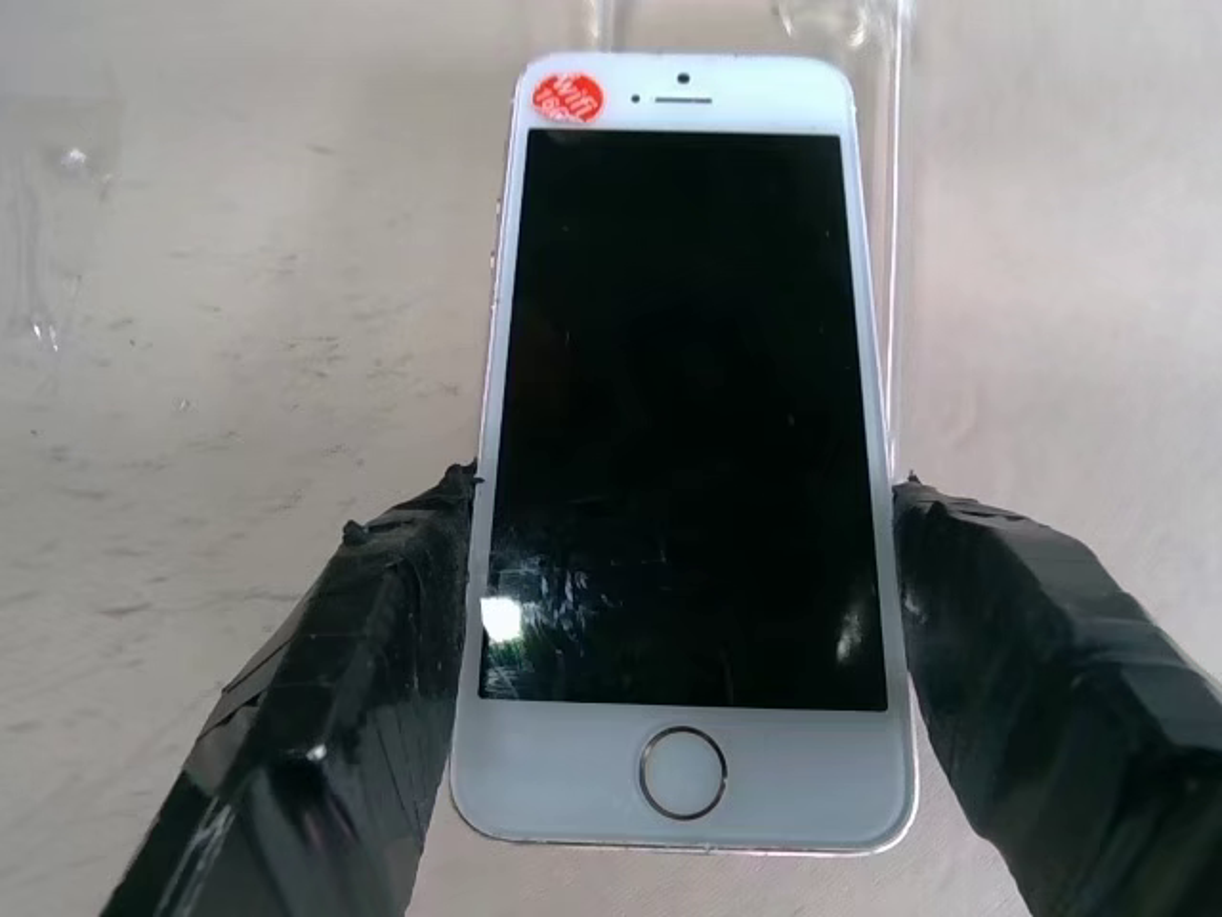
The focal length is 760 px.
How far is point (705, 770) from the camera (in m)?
0.087
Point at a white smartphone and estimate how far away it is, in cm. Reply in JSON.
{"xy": [678, 409], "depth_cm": 10.2}
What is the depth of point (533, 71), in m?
0.121
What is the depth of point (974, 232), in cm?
13.5
